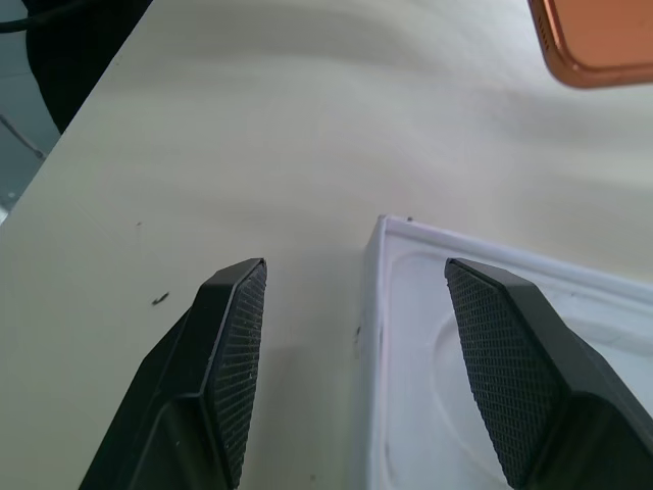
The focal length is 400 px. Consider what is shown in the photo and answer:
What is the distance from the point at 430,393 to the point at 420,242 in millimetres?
56

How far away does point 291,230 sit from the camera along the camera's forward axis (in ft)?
0.49

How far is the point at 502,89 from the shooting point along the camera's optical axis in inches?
9.87

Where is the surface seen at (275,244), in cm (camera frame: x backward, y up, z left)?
(-14.3, 0.0, 1.6)

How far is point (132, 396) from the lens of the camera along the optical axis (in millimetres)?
60

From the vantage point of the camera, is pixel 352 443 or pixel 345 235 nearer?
pixel 352 443

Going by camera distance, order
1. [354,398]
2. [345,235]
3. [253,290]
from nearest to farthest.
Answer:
1. [253,290]
2. [354,398]
3. [345,235]

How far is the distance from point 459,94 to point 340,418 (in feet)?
0.66

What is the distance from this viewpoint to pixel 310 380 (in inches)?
4.45

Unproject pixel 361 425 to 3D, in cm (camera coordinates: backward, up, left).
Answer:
(-10.9, -4.9, -1.1)

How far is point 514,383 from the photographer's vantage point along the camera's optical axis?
6.8 centimetres

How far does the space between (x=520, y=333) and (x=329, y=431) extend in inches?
2.40

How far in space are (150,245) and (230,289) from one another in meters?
0.08

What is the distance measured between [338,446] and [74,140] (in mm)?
150

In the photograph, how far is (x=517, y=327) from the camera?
6.7 cm

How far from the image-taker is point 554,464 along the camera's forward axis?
0.06 m

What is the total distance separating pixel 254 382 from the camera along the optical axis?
8.5 centimetres

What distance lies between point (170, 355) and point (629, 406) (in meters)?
0.07

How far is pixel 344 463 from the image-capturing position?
0.10 m

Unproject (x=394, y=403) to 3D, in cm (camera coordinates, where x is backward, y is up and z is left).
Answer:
(-11.5, -4.5, -2.1)

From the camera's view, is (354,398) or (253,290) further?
(354,398)

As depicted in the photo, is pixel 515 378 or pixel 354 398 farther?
pixel 354 398

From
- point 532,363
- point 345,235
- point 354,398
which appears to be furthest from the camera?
point 345,235
